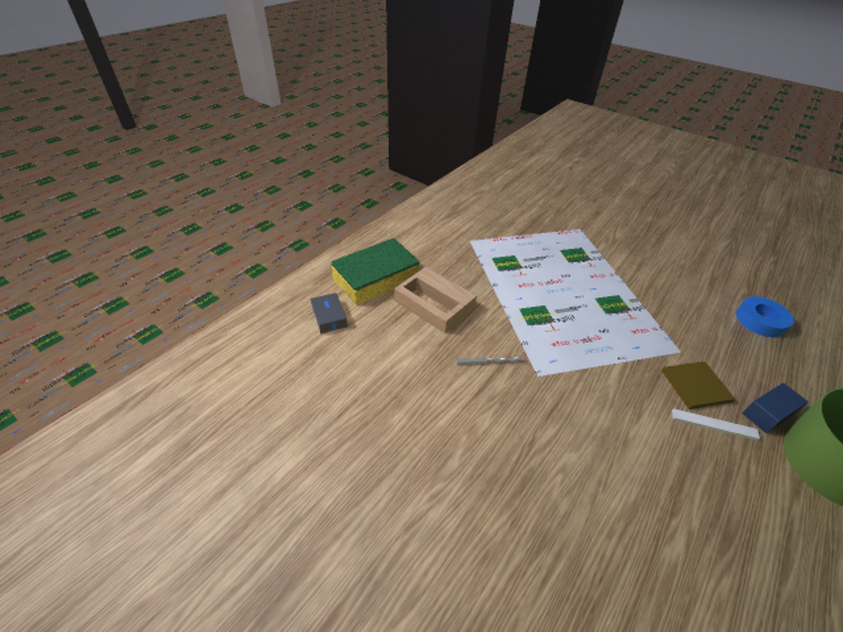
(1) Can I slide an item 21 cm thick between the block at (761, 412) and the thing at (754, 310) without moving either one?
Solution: nope
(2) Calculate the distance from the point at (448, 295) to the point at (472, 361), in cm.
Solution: ~11 cm
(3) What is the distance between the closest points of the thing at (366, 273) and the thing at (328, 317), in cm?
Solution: ~2 cm
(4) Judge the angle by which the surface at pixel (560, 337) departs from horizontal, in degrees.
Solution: ~0 deg
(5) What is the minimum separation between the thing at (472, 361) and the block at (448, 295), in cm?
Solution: ~5 cm
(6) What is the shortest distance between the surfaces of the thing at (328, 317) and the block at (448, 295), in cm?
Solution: ~8 cm
